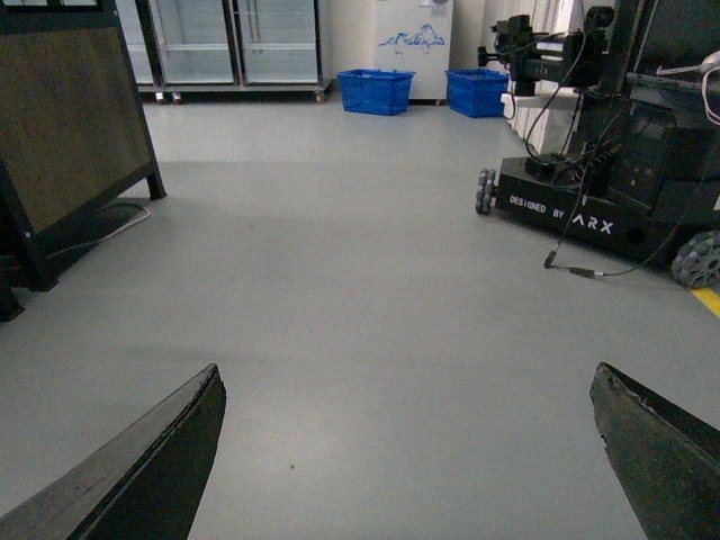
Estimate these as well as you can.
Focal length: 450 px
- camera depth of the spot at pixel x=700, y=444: 7.4 centimeters
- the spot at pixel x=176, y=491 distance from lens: 7.9 centimeters
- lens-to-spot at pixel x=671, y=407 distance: 8.2 centimeters
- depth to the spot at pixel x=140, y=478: 6.8 centimeters
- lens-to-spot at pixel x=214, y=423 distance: 9.3 centimeters
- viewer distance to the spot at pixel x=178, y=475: 7.9 centimeters
